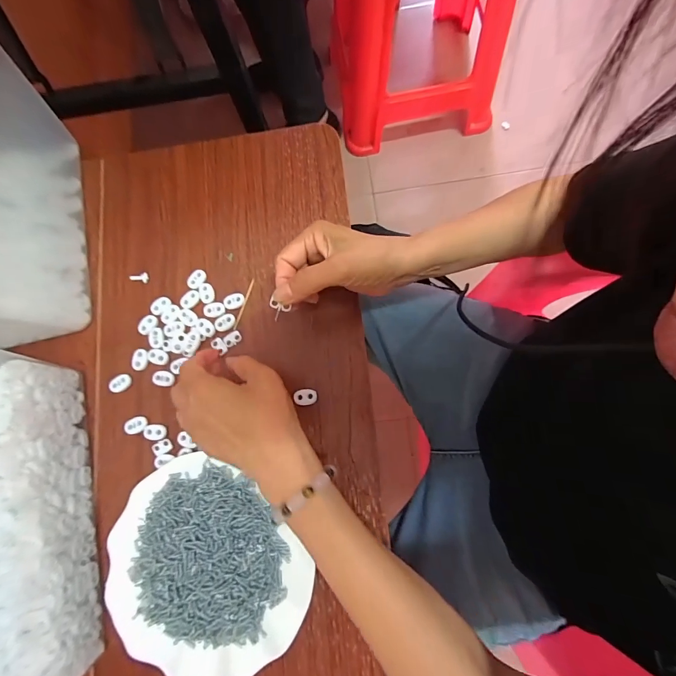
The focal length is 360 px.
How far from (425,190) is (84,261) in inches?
31.66

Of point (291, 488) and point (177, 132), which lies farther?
point (177, 132)

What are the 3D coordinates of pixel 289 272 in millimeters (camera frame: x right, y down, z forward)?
(-43, -58, 316)

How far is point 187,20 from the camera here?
419 mm

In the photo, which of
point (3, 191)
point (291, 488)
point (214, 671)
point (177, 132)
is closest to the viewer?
point (291, 488)

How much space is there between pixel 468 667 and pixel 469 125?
3.541 ft

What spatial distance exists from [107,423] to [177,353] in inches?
3.99

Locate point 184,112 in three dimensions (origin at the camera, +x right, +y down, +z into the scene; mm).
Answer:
(-224, -330, 524)

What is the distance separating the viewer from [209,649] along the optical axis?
31.0cm

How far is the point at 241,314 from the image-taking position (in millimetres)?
382

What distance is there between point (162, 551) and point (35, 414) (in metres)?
0.17

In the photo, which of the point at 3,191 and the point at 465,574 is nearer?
the point at 465,574

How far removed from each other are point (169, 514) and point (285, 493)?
149mm

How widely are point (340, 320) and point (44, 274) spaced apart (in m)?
0.34

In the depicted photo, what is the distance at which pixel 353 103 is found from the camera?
871 mm

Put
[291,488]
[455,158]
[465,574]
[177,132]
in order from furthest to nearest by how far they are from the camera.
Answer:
[455,158] > [177,132] > [465,574] > [291,488]

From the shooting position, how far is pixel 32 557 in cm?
28.7

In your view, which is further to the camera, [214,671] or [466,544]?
[466,544]

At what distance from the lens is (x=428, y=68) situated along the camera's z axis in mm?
1101

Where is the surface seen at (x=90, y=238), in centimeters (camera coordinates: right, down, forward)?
(-28.6, -11.5, 41.5)

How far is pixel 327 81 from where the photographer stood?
40.96 inches

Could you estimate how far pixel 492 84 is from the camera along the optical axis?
85.4 centimetres

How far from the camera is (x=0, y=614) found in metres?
0.30
